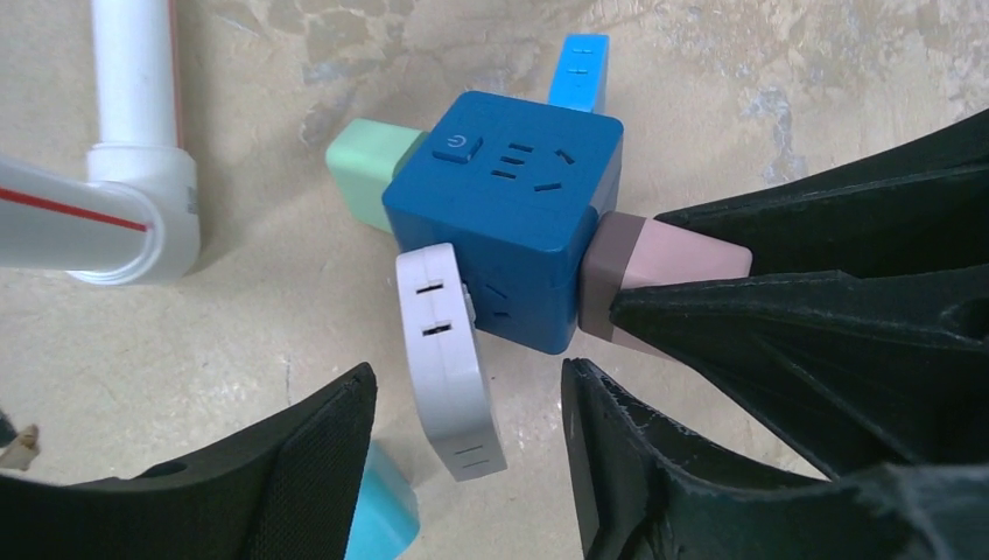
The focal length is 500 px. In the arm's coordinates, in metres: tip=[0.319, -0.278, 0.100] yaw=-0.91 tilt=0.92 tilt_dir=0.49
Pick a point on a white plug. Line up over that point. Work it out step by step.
White plug: pixel (434, 298)
Where the gripper would land: (475, 366)
Error right in the picture ≈ -0.014 m
Error up in the picture ≈ 0.020 m
Picture right, in the arm's axes = (cos(yaw), sin(yaw)) = (cos(-0.91), sin(-0.91)) = (0.614, -0.790)
Picture up, in the arm's axes = (-sin(yaw), cos(yaw)) = (0.790, 0.614)
Move = error right × picture right + error up × picture up = -0.014 × (0.614, -0.790) + 0.020 × (0.790, 0.614) = (0.007, 0.023) m
Goal = tip + move = (0.319, -0.278) + (0.007, 0.023) = (0.326, -0.255) m
Length of the move = √(0.007² + 0.023²) = 0.024 m
Already lined up (within 0.02 m)? 0.024 ≥ 0.02, so no
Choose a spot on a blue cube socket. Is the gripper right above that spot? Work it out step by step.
Blue cube socket: pixel (503, 189)
Where the gripper would land: (475, 366)
Error right in the picture ≈ 0.006 m
Error up in the picture ≈ 0.051 m
Picture right, in the arm's axes = (cos(yaw), sin(yaw)) = (cos(-0.91), sin(-0.91)) = (0.614, -0.790)
Picture up, in the arm's axes = (-sin(yaw), cos(yaw)) = (0.790, 0.614)
Move = error right × picture right + error up × picture up = 0.006 × (0.614, -0.790) + 0.051 × (0.790, 0.614) = (0.044, 0.027) m
Goal = tip + move = (0.319, -0.278) + (0.044, 0.027) = (0.363, -0.251) m
Length of the move = √(0.044² + 0.027²) = 0.052 m
Lined up (within 0.02 m)? 0.052 ≥ 0.02, so no
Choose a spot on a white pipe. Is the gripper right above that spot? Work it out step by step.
White pipe: pixel (74, 226)
Where the gripper would land: (475, 366)
Error right in the picture ≈ -0.101 m
Error up in the picture ≈ 0.037 m
Picture right, in the arm's axes = (cos(yaw), sin(yaw)) = (cos(-0.91), sin(-0.91)) = (0.614, -0.790)
Picture up, in the arm's axes = (-sin(yaw), cos(yaw)) = (0.790, 0.614)
Move = error right × picture right + error up × picture up = -0.101 × (0.614, -0.790) + 0.037 × (0.790, 0.614) = (-0.033, 0.103) m
Goal = tip + move = (0.319, -0.278) + (-0.033, 0.103) = (0.286, -0.175) m
Length of the move = √((-0.033)² + 0.103²) = 0.108 m
Lined up (within 0.02 m)? 0.108 ≥ 0.02, so no
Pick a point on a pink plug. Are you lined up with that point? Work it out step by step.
Pink plug: pixel (644, 253)
Where the gripper would land: (475, 366)
Error right in the picture ≈ 0.045 m
Error up in the picture ≈ 0.033 m
Picture right, in the arm's axes = (cos(yaw), sin(yaw)) = (cos(-0.91), sin(-0.91)) = (0.614, -0.790)
Picture up, in the arm's axes = (-sin(yaw), cos(yaw)) = (0.790, 0.614)
Move = error right × picture right + error up × picture up = 0.045 × (0.614, -0.790) + 0.033 × (0.790, 0.614) = (0.054, -0.015) m
Goal = tip + move = (0.319, -0.278) + (0.054, -0.015) = (0.373, -0.293) m
Length of the move = √(0.054² + (-0.015)²) = 0.056 m
Lined up (within 0.02 m)? 0.056 ≥ 0.02, so no
